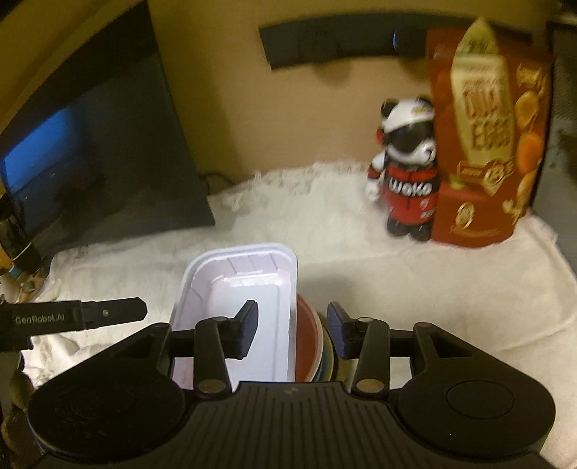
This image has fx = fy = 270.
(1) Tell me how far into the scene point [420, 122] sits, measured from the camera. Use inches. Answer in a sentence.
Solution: It's 11.8 in away.
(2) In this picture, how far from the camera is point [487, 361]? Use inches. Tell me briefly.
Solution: Approximately 2.2 in.
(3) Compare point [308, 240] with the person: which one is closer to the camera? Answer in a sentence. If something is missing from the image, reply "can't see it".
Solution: can't see it
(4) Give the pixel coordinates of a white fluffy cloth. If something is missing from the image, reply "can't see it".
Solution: [324, 224]
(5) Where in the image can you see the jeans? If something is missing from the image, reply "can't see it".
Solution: can't see it
